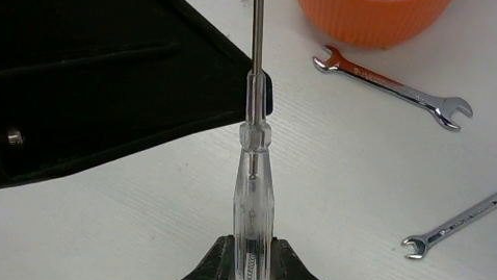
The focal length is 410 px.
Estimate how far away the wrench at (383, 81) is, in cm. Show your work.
Physical size ≈ 12.1 cm
Edge pixels: (329, 56), (452, 113)
Size in the image = √((452 - 329)² + (113 - 56)²) = 136 px
Depth = focal length · physical size / size in the image = 410 · 12.1 / 136 = 36.5 cm
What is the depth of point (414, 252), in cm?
35.1
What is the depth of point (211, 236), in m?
0.371
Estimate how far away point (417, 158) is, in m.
0.362
